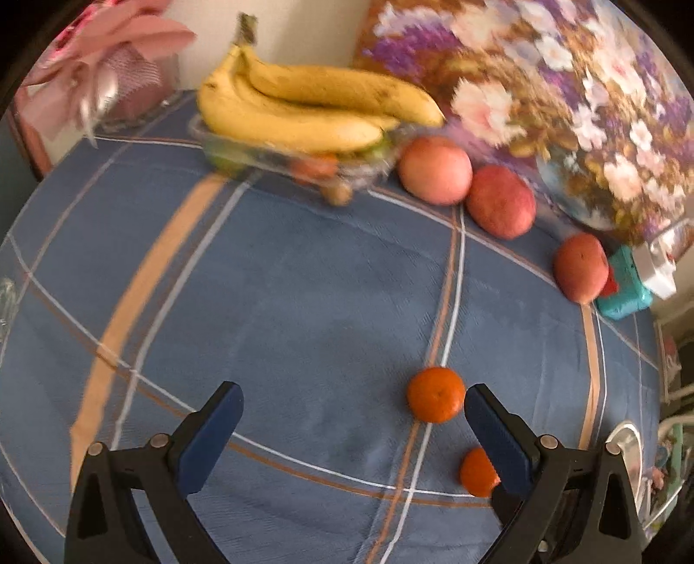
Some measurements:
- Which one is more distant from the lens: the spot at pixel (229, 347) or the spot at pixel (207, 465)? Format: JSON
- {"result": "spot at pixel (229, 347)"}
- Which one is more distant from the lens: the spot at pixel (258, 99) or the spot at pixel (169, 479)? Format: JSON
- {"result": "spot at pixel (258, 99)"}
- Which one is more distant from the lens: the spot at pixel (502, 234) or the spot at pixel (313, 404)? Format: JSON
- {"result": "spot at pixel (502, 234)"}
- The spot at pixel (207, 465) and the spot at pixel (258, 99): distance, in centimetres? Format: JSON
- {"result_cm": 25.9}
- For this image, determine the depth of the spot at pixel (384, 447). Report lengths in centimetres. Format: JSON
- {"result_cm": 15.0}
